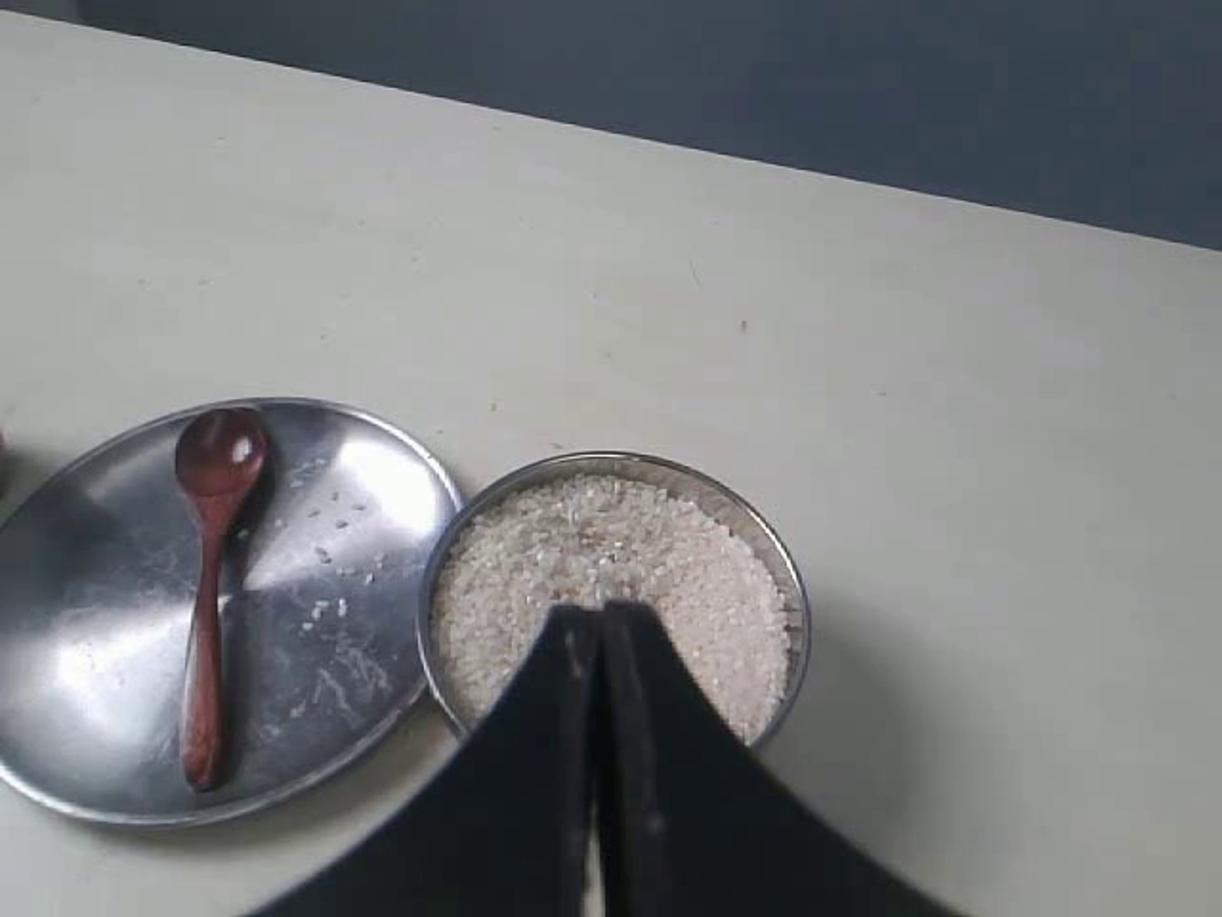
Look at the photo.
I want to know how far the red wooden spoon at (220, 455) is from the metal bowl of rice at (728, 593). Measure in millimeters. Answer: 242 mm
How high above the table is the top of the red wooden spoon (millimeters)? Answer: 18 mm
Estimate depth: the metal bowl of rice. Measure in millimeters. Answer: 354 mm
